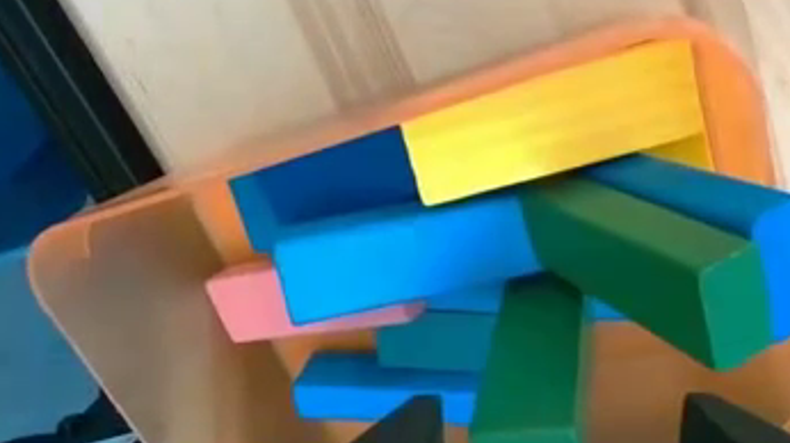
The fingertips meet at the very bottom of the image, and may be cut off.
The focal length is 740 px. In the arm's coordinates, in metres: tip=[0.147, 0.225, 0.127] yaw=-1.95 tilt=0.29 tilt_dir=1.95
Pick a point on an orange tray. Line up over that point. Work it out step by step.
Orange tray: pixel (117, 284)
Where the gripper would land: (606, 250)
Offset right in the picture ~ -0.138 m
Offset up in the picture ~ -0.034 m
Picture right, in the arm's axes = (cos(yaw), sin(yaw)) = (cos(-1.95), sin(-1.95)) = (-0.370, -0.929)
Picture up, in the arm's axes = (-sin(yaw), cos(yaw)) = (0.929, -0.370)
Move = offset right * picture right + offset up * picture up = -0.138 * (-0.370, -0.929) + (-0.034) * (0.929, -0.370) = (0.019, 0.141) m
Target = tip + move = (0.147, 0.225) + (0.019, 0.141) = (0.166, 0.366) m
Distance to move = sqrt(0.019**2 + 0.141**2) = 0.142 m
Lined up before moving (within 0.02 m)? 0.142 >= 0.02, so no
